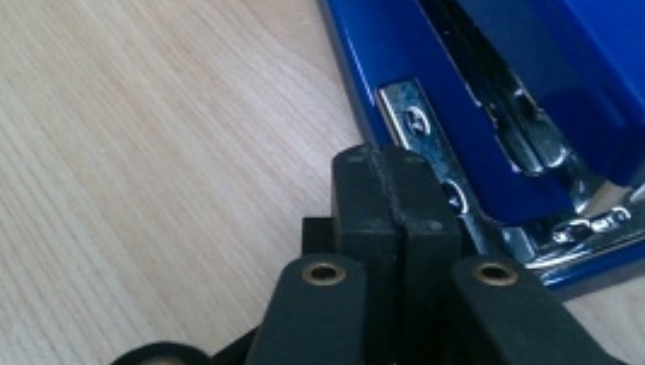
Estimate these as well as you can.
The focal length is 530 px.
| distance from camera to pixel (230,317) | 4.2 inches |
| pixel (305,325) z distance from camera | 2.4 inches |
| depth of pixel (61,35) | 5.5 inches |
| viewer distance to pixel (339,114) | 4.9 inches |
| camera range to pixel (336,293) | 2.7 inches |
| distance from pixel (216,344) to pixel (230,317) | 0.2 inches |
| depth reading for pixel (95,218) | 4.6 inches |
